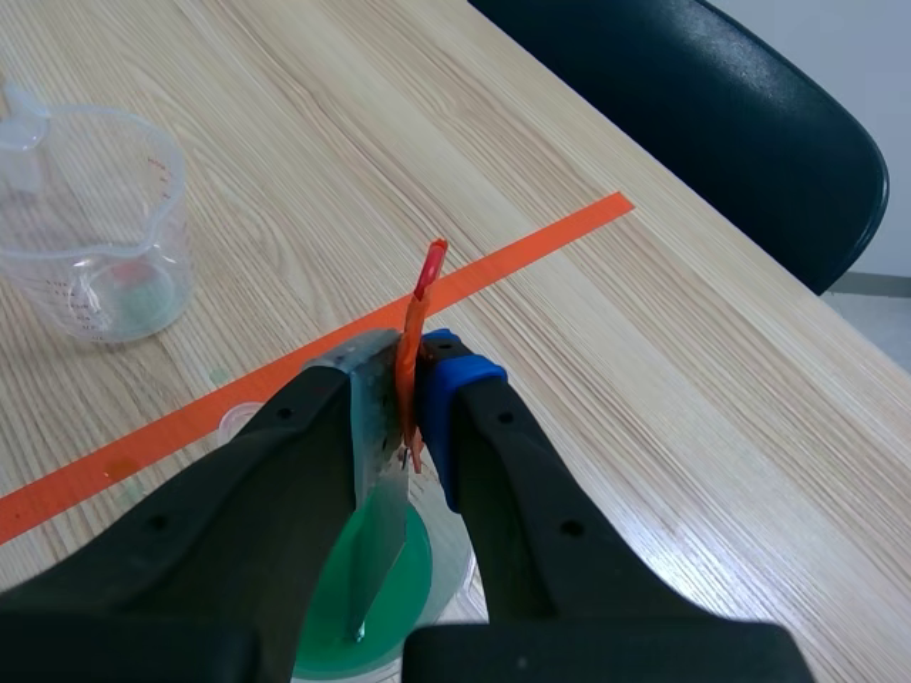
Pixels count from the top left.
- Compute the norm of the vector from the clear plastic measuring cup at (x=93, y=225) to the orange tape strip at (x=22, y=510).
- about 16.8 centimetres
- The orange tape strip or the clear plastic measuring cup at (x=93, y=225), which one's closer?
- the orange tape strip
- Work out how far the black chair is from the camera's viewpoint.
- about 46.5 centimetres
